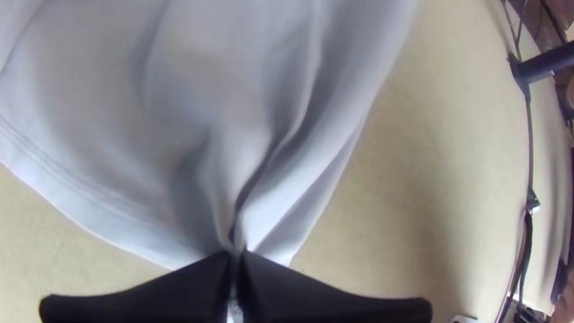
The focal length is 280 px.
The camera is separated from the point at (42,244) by 8 centimetres.
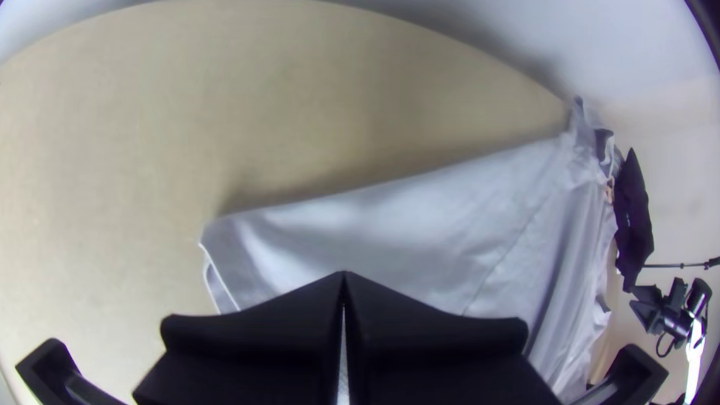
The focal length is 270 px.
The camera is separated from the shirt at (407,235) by 16 centimetres.
